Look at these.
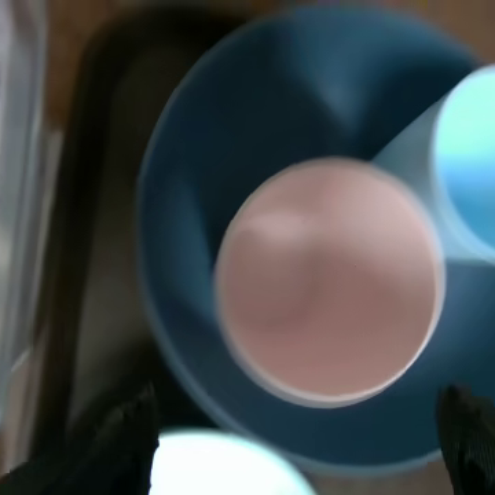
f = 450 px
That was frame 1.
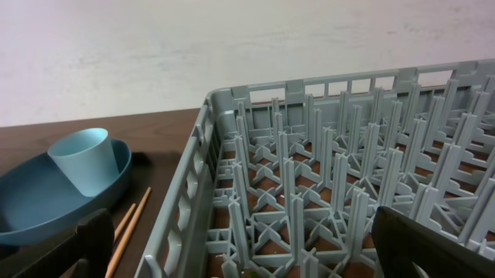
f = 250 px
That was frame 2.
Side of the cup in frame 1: right.
